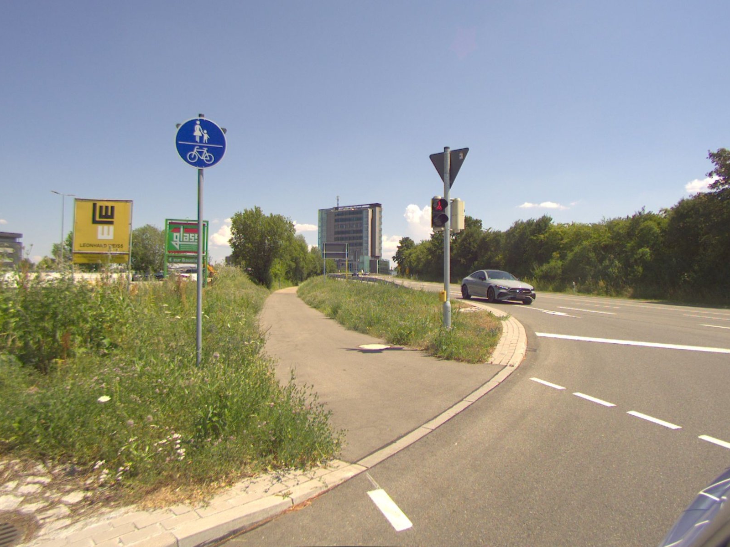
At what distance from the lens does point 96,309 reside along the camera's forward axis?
592 cm

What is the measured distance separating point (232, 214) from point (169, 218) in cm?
2773

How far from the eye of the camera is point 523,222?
5589 centimetres

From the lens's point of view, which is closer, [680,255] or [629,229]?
[680,255]

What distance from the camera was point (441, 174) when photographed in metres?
8.91

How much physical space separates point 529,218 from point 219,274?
41.2m

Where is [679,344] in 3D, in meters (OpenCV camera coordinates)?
(5.80, 1.27, 8.59)

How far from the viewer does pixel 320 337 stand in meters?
10.7

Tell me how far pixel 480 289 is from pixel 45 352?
18.2m

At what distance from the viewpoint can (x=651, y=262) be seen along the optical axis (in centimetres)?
3600

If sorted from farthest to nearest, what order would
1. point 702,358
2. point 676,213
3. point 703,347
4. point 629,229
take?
point 629,229 > point 676,213 > point 703,347 > point 702,358

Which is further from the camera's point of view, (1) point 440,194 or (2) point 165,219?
(2) point 165,219

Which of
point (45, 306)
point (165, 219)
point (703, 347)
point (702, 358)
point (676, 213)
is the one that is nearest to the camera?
point (45, 306)

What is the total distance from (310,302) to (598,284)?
27.3m

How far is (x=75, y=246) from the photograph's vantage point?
10.2 metres

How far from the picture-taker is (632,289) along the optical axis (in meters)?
36.5

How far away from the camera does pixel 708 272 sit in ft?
103

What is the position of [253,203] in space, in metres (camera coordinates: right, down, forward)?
(-10.91, -6.56, 44.02)

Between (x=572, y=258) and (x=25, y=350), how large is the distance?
149 feet

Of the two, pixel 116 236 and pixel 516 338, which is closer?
pixel 516 338

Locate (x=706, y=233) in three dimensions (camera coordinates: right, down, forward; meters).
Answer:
(23.99, -2.74, 32.66)

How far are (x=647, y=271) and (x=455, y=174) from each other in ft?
111

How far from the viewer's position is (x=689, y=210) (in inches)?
1306
